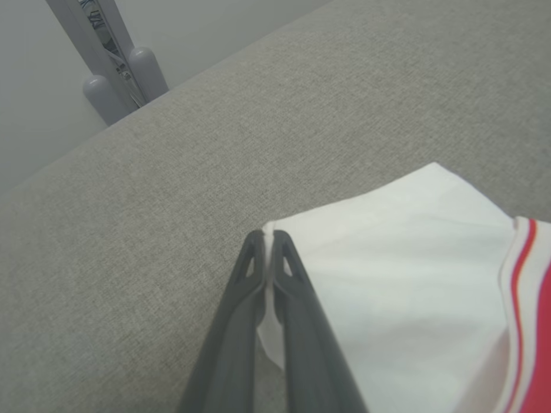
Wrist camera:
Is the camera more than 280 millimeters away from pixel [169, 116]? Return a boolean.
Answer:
False
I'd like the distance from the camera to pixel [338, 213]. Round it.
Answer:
~14 centimeters
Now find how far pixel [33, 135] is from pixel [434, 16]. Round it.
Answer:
~50 centimeters
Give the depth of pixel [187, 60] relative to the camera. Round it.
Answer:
~50 centimeters
